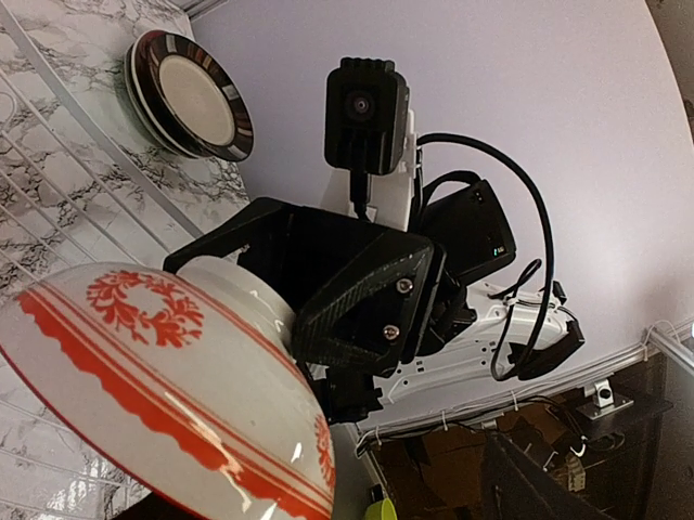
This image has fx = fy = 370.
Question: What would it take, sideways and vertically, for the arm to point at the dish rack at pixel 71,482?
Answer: left 0.204 meters and down 0.127 meters

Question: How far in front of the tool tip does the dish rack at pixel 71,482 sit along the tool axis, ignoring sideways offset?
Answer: roughly 0.033 meters

